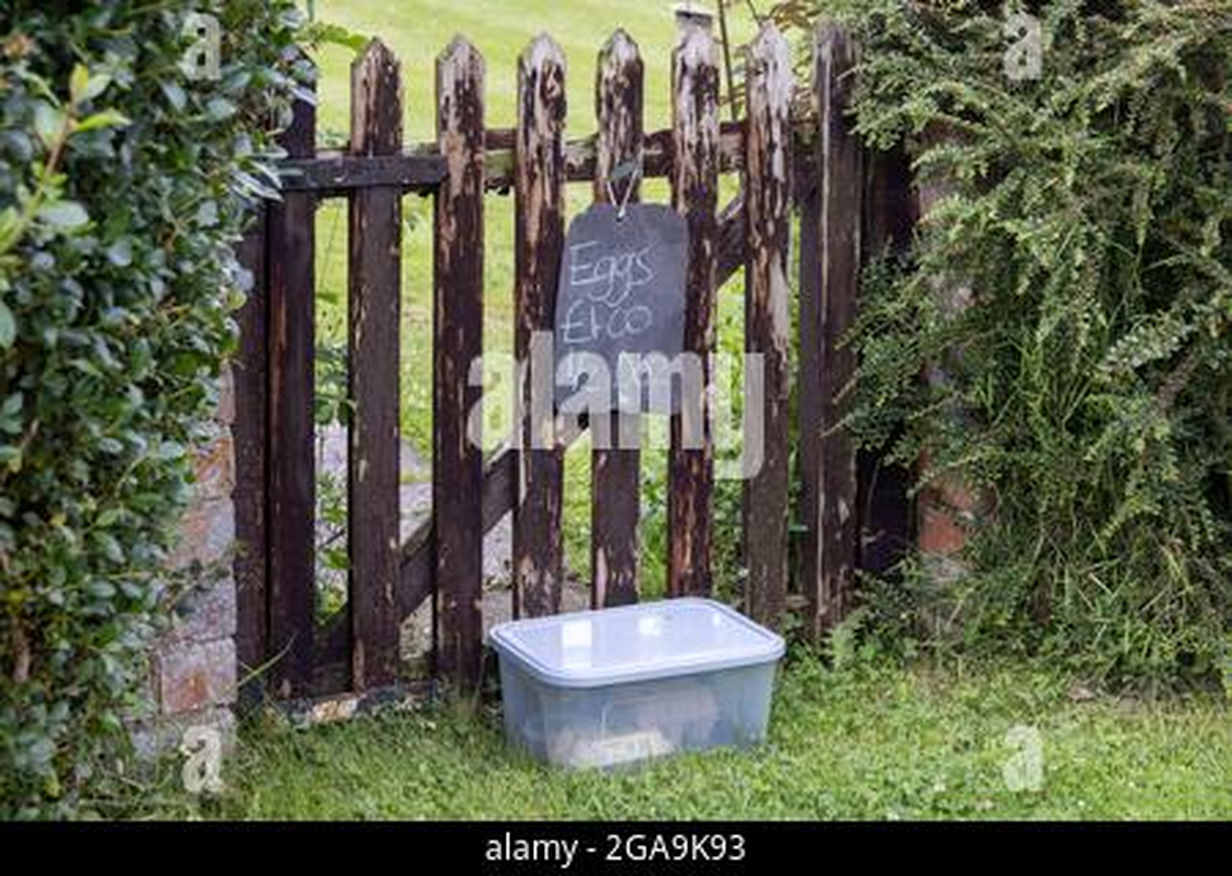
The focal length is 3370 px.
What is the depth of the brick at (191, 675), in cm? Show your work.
Edge pixels: (155, 675), (236, 675)
True span ≈ 16.0 cm
Apparent span = 236 - 155 = 81 px
Distance from the camera = focal length * true span / apparent span = 3370 * 16.0 / 81 = 665.7 cm
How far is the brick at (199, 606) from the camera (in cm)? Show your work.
Edge pixels: (208, 576), (208, 640)
True span ≈ 12.8 cm
Apparent span = 640 - 576 = 64 px
Distance from the camera = focal length * true span / apparent span = 3370 * 12.8 / 64 = 674.0 cm
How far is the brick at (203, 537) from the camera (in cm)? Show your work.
Edge pixels: (205, 499), (205, 564)
True span ≈ 12.8 cm
Apparent span = 564 - 499 = 65 px
Distance from the camera = focal length * true span / apparent span = 3370 * 12.8 / 65 = 663.6 cm
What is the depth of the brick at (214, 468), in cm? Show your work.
Edge pixels: (219, 433), (218, 496)
True span ≈ 12.4 cm
Apparent span = sqrt((219 - 218)^2 + (496 - 433)^2) = 63 px
Distance from the camera = focal length * true span / apparent span = 3370 * 12.4 / 63 = 663.3 cm
